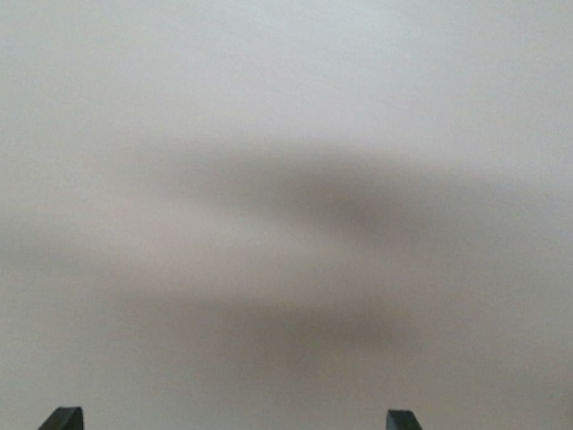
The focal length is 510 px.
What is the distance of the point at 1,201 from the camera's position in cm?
29.3

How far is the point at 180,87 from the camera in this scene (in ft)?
0.888

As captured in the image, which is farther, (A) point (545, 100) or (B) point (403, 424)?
(A) point (545, 100)

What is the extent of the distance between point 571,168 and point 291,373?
0.191 m

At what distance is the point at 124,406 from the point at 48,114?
0.186m

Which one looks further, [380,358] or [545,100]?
[380,358]

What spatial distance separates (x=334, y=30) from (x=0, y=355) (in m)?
0.283

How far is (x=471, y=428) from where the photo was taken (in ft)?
1.005

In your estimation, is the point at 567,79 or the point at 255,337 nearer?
the point at 567,79

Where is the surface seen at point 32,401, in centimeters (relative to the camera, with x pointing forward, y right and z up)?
(32.4, -16.7, -12.2)

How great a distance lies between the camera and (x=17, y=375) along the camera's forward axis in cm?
32.1

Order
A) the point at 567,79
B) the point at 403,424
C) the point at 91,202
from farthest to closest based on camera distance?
the point at 91,202 → the point at 567,79 → the point at 403,424

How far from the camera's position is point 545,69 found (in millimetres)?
257

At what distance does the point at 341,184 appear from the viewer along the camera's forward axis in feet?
0.909

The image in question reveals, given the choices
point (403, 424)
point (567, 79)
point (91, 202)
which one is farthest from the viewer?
point (91, 202)

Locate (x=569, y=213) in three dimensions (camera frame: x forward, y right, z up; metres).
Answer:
(0.272, 0.148, 0.001)

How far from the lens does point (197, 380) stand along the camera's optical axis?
0.312 metres

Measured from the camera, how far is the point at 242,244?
0.289 m

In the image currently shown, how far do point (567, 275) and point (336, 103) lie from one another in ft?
0.512

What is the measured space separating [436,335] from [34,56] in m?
0.271

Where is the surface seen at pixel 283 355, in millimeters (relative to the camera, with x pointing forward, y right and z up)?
(304, -2, -84)

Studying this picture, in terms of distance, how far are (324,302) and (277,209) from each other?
0.061m

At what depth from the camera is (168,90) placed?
0.272 m
